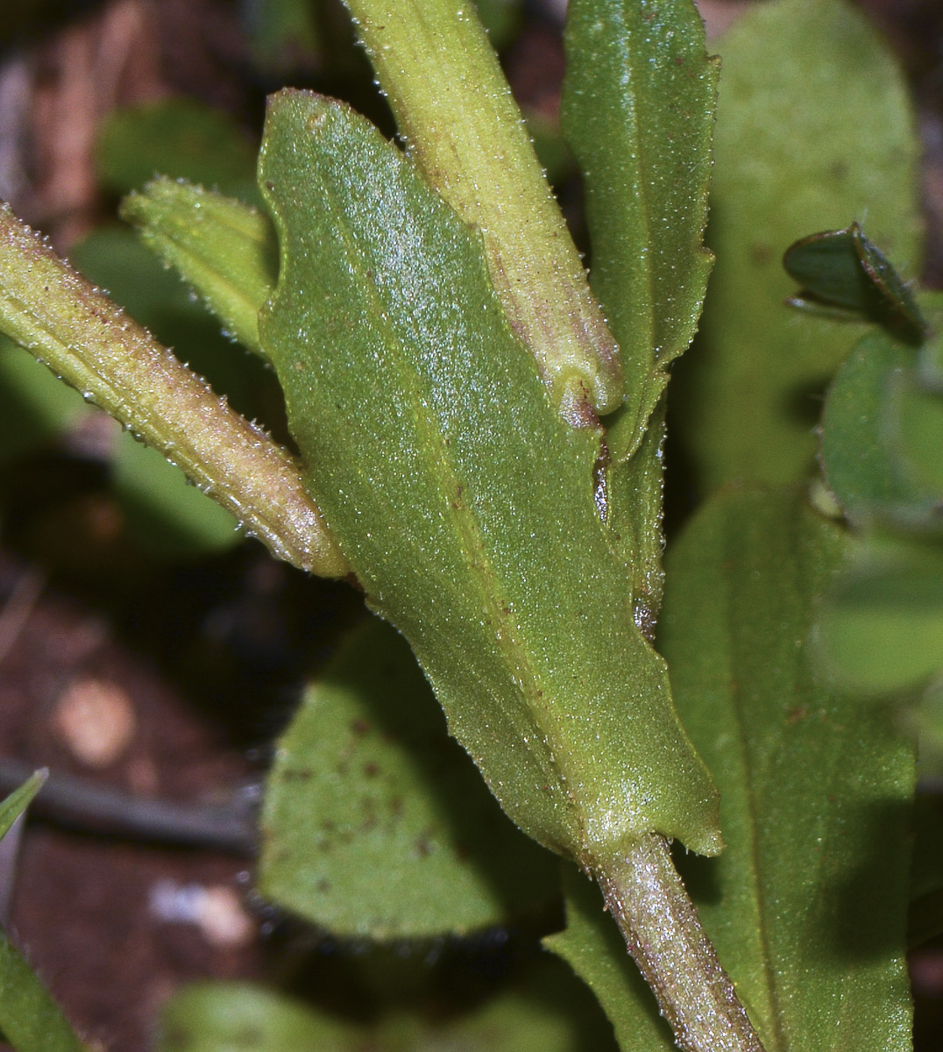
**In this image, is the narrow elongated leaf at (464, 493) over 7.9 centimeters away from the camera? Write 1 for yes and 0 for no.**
0

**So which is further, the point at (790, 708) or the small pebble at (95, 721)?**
The small pebble at (95, 721).

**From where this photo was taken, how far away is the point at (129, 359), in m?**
0.045 meters.

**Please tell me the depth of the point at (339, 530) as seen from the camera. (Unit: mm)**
45 millimeters.

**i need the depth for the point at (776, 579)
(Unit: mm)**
51 millimeters.

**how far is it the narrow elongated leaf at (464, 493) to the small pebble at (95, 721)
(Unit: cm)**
3.7 centimeters.

